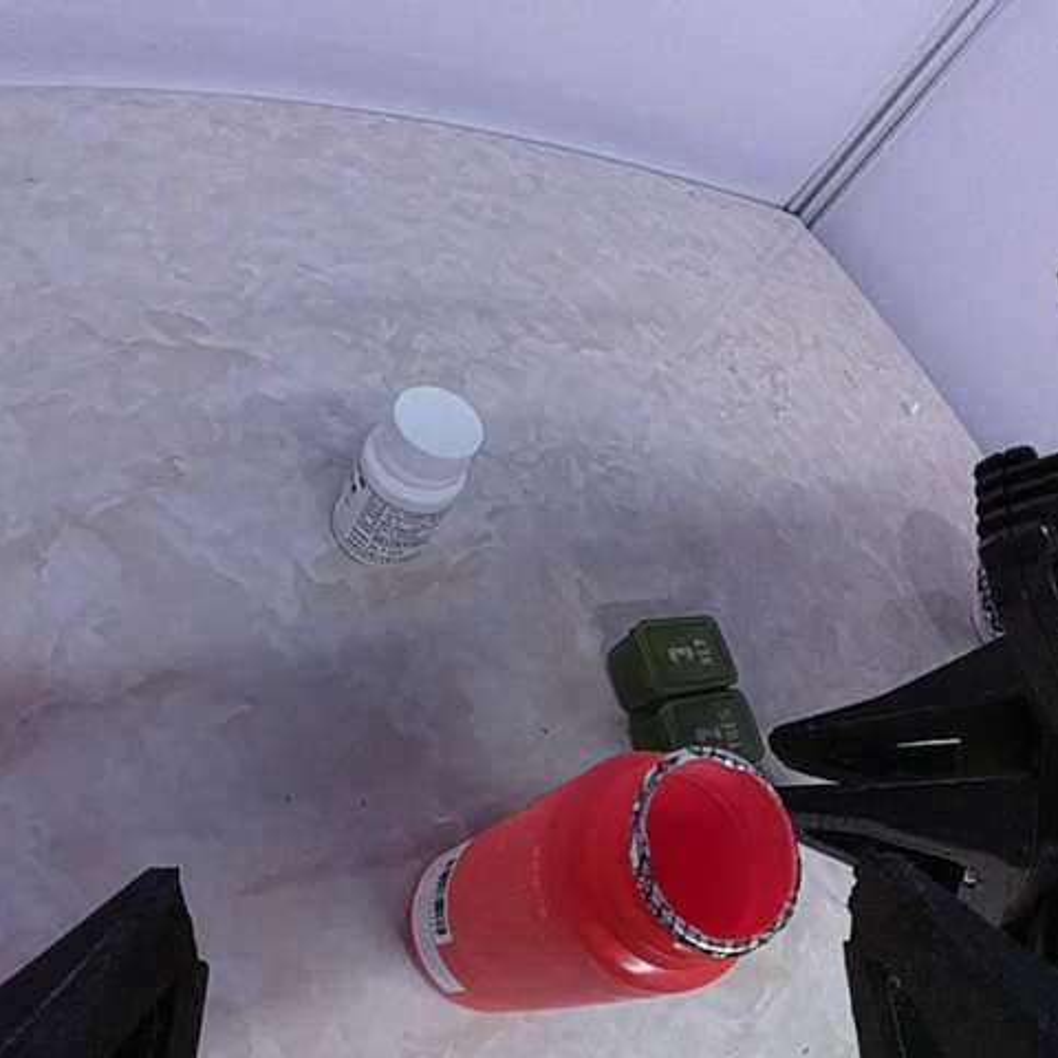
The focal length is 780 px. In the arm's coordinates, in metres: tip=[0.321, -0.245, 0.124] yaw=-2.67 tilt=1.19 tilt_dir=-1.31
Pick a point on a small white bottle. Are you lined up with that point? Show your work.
Small white bottle: pixel (408, 472)
Where the gripper would land if it went straight down: (311, 979)
Offset right in the picture ≈ 0.001 m
Offset up in the picture ≈ 0.136 m
Picture right, in the arm's axes = (cos(yaw), sin(yaw)) = (cos(-2.67), sin(-2.67)) = (-0.891, -0.454)
Picture up, in the arm's axes = (-sin(yaw), cos(yaw)) = (0.454, -0.891)
Move = offset right × picture right + offset up × picture up = 0.001 × (-0.891, -0.454) + 0.136 × (0.454, -0.891) = (0.061, -0.122) m
Goal = tip + move = (0.321, -0.245) + (0.061, -0.122) = (0.382, -0.367) m
Length of the move = √(0.061² + (-0.122)²) = 0.136 m
Lined up (within 0.02 m)? 0.136 ≥ 0.02, so no
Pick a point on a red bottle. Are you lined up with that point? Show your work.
Red bottle: pixel (629, 887)
Where the gripper would land if it went straight down: (311, 979)
Offset right in the picture ≈ 0.031 m
Offset up in the picture ≈ 0.010 m
Picture right, in the arm's axes = (cos(yaw), sin(yaw)) = (cos(-2.67), sin(-2.67)) = (-0.891, -0.454)
Picture up, in the arm's axes = (-sin(yaw), cos(yaw)) = (0.454, -0.891)
Move = offset right × picture right + offset up × picture up = 0.031 × (-0.891, -0.454) + 0.010 × (0.454, -0.891) = (-0.023, -0.023) m
Goal = tip + move = (0.321, -0.245) + (-0.023, -0.023) = (0.298, -0.268) m
Length of the move = √((-0.023)² + (-0.023)²) = 0.033 m
Lined up (within 0.02 m)? 0.033 ≥ 0.02, so no
